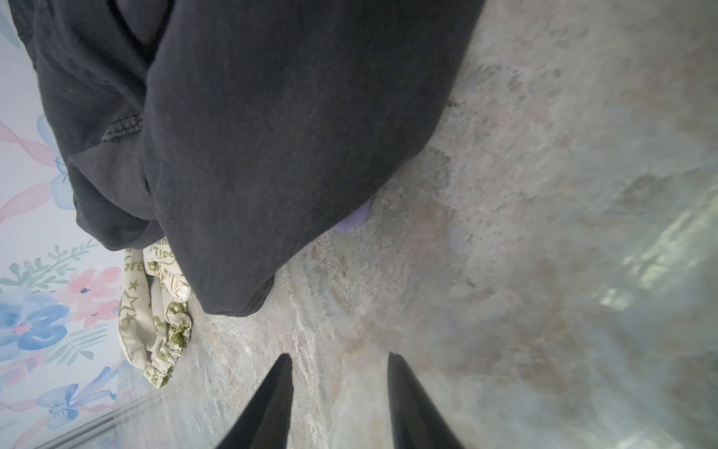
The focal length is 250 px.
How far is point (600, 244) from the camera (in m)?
0.08
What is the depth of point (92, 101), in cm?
15.2
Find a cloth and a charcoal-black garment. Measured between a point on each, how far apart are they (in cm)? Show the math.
Cloth: pixel (153, 323), depth ≈ 32.4 cm
Charcoal-black garment: pixel (235, 117), depth ≈ 8.7 cm
Difference across the image ≈ 25.5 cm
Depth difference = 32.4 - 8.7 = 23.7 cm
Total distance = √(difference across the image² + depth difference²) = √(25.5² + 23.7²) = 34.8 cm
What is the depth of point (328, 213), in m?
0.09
